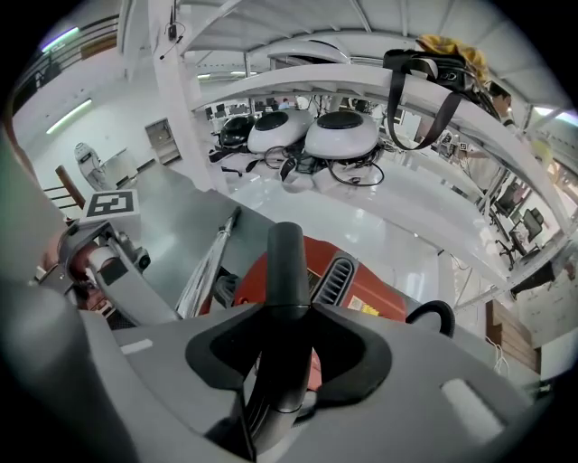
Checking: how far is the black handle tube at (286, 263) from my camera right now? Use a full sentence.
In camera coordinates, the black handle tube at (286, 263) has a depth of 10.5 cm.
Give the depth of the spot at (339, 237) relative to the camera. Use a full sentence.
Relative to the camera, the spot at (339, 237) sits at a depth of 88.3 cm.
Please tell me the depth of the spot at (340, 186) as seen from the camera. Use a full sentence.
The spot at (340, 186) lies at roughly 46.5 cm from the camera.
Checking: how far is the spot at (221, 185) from my camera right now? Use a full sentence.
Seen from the camera, the spot at (221, 185) lies at a depth of 119.1 cm.
Determine whether the spot at (237, 286) or the spot at (199, 135) is closer to the camera. Use a full sentence.
Between the spot at (237, 286) and the spot at (199, 135), the one that comes first in depth is the spot at (237, 286).
Judge whether the spot at (275, 305) lies more than 5 cm away from the camera.
Yes
